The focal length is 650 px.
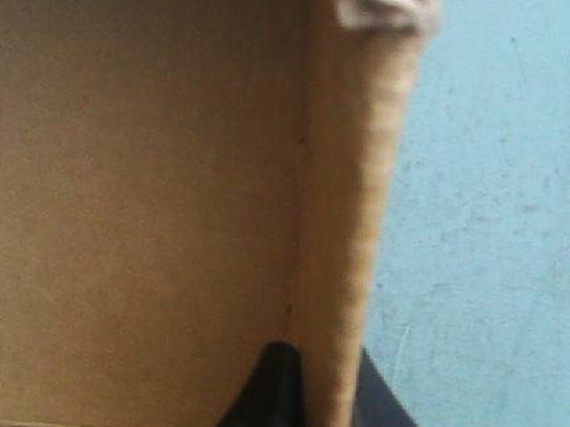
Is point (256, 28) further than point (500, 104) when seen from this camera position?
No

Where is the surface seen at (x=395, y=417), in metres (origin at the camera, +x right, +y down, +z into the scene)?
(0.016, 0.029, 0.091)

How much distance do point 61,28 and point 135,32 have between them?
0.02 m

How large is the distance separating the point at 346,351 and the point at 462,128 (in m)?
0.19

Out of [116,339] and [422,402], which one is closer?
[116,339]

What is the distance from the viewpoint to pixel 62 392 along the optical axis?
0.21 m

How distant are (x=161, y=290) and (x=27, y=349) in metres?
0.05

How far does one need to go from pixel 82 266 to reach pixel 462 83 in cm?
16.1

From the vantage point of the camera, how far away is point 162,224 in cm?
19.7

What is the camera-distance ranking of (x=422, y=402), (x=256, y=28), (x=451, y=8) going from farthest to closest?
1. (x=451, y=8)
2. (x=422, y=402)
3. (x=256, y=28)

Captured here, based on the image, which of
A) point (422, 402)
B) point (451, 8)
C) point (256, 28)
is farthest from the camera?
point (451, 8)

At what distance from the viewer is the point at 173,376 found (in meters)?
0.20

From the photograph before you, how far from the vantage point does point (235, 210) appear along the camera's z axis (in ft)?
0.64

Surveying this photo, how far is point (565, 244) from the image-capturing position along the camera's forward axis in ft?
0.83

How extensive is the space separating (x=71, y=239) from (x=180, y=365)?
5.1cm

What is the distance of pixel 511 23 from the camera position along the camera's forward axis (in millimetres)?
268

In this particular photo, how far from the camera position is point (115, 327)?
20.2 cm

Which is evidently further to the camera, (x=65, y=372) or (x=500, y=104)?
(x=500, y=104)

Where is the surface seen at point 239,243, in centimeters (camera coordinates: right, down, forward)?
(-1.4, 0.9, 19.6)

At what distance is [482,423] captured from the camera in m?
0.24

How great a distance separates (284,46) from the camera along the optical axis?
185 millimetres

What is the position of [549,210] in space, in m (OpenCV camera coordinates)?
(0.104, -0.001, 0.254)
